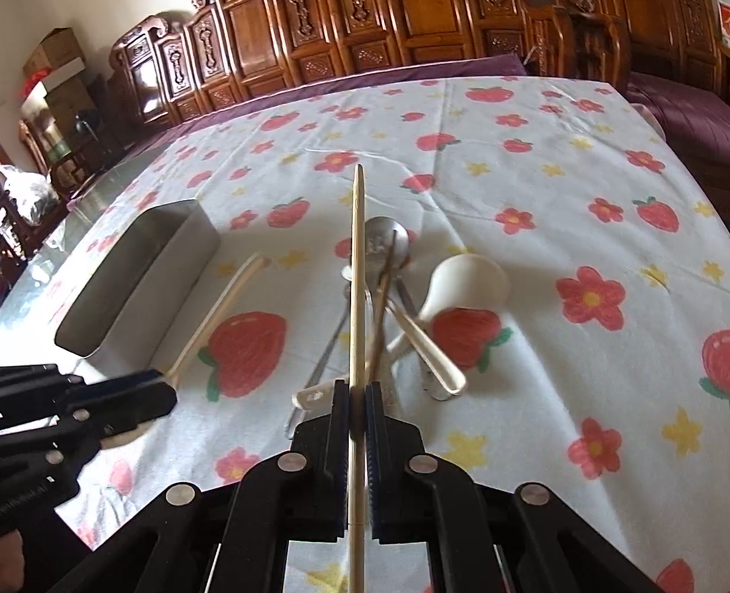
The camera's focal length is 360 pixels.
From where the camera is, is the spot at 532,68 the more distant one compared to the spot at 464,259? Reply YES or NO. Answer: YES
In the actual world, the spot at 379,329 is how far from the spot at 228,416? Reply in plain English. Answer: The Euclidean distance from the spot at 379,329 to the spot at 228,416 measures 12.2 centimeters.
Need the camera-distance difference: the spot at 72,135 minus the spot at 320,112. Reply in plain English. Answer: Compared with the spot at 320,112, the spot at 72,135 is farther from the lens by 72.3 centimeters.
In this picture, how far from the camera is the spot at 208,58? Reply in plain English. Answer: The estimated depth of the spot at 208,58 from the camera is 122.7 centimeters.
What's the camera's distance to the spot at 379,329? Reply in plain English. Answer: The photo places the spot at 379,329 at a depth of 22.8 centimeters.
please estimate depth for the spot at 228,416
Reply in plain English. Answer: Relative to the camera, the spot at 228,416 sits at a depth of 22.9 centimeters.
